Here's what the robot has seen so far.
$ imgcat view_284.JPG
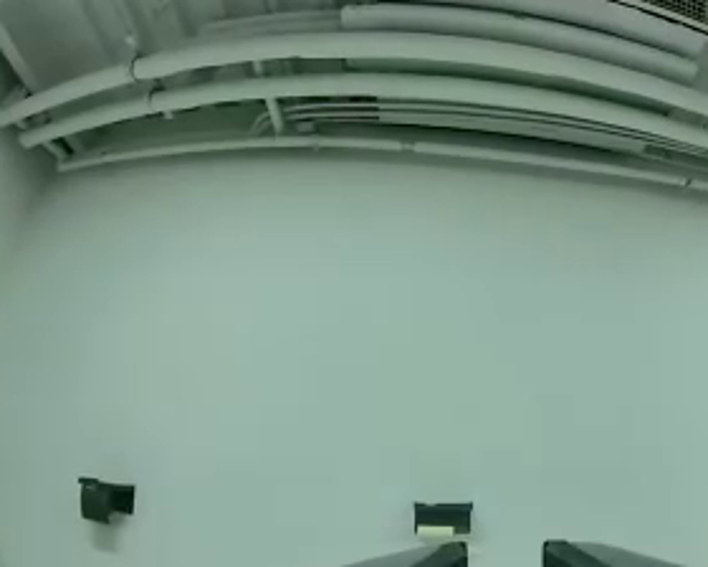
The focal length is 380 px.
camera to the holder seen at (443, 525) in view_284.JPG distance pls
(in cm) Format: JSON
{"value_cm": 101}
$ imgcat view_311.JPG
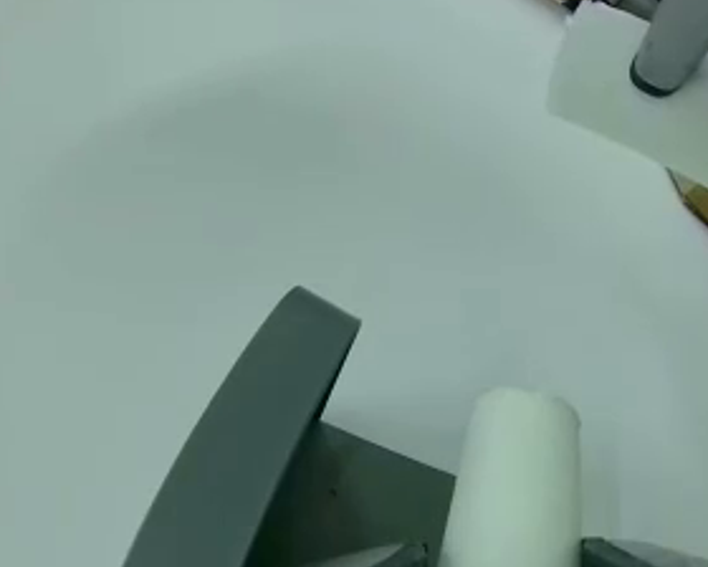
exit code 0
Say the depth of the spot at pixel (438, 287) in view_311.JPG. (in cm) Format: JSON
{"value_cm": 25}
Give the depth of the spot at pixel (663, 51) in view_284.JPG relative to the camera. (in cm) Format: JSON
{"value_cm": 114}
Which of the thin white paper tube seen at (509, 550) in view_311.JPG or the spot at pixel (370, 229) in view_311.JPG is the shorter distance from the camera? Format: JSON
{"value": "thin white paper tube seen at (509, 550) in view_311.JPG"}
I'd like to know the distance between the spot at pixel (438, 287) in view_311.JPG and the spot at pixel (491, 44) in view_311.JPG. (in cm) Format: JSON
{"value_cm": 78}
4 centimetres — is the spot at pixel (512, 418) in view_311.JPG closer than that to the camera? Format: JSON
{"value": false}
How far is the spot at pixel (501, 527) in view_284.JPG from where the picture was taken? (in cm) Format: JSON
{"value_cm": 98}
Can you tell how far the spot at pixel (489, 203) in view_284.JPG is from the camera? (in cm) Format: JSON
{"value_cm": 157}
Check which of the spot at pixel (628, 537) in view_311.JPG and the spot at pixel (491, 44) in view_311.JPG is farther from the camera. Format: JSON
{"value": "spot at pixel (491, 44) in view_311.JPG"}
